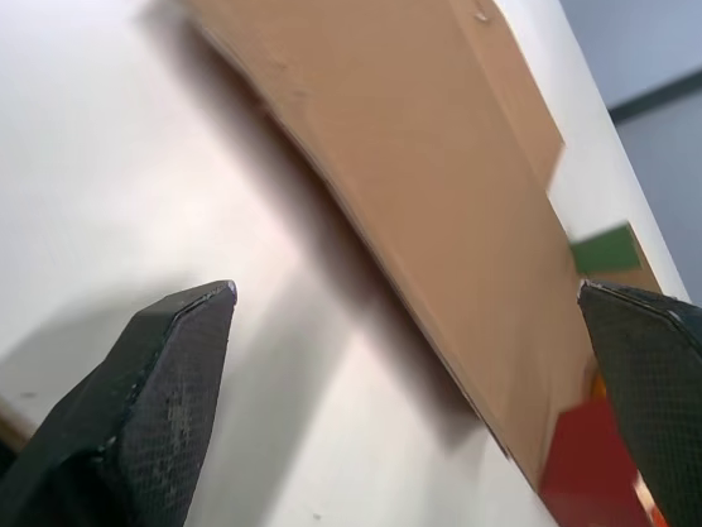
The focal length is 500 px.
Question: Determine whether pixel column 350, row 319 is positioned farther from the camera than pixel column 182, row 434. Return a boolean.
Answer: True

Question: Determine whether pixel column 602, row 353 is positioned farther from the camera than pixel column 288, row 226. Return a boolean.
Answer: False

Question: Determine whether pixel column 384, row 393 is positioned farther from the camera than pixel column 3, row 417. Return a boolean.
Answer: True

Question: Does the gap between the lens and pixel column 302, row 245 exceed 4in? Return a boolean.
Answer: True

